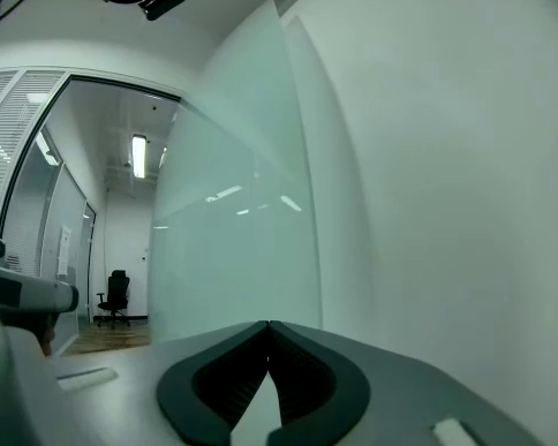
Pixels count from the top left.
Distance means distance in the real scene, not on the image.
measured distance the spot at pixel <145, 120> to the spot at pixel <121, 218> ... 6.8 ft.
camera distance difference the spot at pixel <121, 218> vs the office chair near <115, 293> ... 2.0 ft.
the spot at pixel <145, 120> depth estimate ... 7.2 ft.
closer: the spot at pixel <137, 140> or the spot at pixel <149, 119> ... The spot at pixel <137, 140>.
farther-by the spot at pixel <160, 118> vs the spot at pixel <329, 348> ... 7.2 ft.
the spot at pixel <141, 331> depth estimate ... 6.8 ft.
